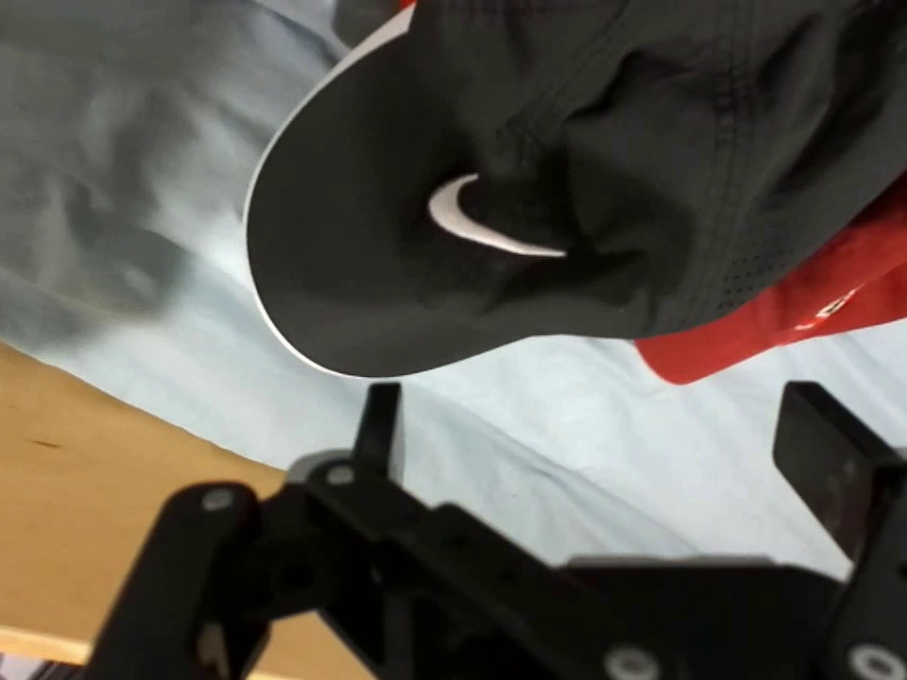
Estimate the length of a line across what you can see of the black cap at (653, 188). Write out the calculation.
True span ≈ 21.0 cm
Edges: (252, 188), (882, 188)
Span in the image = 882 - 252 = 630 px
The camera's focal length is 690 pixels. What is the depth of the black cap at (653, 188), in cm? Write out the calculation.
Distance from the camera = focal length × true span / span in the image = 690 × 21.0 / 630 = 23.0 cm
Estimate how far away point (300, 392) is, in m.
0.429
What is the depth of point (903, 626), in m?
0.074
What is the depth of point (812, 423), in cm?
14.6
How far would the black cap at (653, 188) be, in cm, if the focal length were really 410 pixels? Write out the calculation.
Distance from the camera = focal length × true span / span in the image = 410 × 21.0 / 630 = 13.7 cm
